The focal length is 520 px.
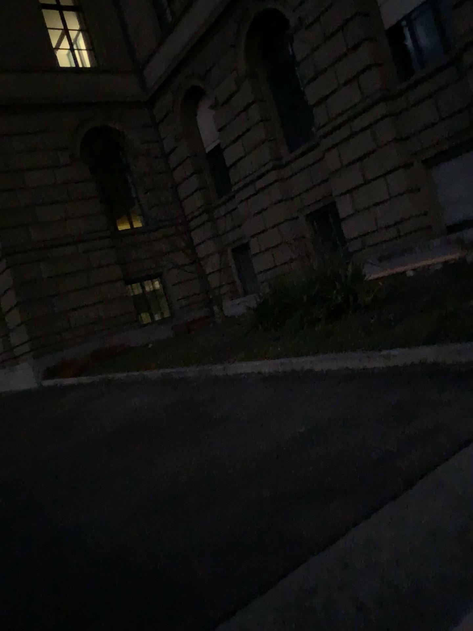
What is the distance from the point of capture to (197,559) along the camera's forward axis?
196cm

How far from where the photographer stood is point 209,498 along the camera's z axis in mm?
2555

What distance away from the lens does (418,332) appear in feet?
14.5

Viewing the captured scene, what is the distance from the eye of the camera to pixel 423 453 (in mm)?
2314

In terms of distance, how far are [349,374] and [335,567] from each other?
2.86 metres

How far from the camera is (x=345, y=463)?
2.49 meters

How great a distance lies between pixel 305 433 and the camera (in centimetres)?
314

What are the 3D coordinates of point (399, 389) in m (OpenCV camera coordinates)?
(1.10, 0.54, 3.51)

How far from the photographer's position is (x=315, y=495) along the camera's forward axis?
87.5 inches

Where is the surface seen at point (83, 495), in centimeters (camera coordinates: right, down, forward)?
(-93, 114, 320)

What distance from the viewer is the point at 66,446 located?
4.79m

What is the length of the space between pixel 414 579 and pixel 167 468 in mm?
2022

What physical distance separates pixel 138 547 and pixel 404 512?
1.12 m

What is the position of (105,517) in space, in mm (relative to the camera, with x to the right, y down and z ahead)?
(-669, 1081, 2701)

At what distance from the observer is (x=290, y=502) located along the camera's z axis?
7.29ft
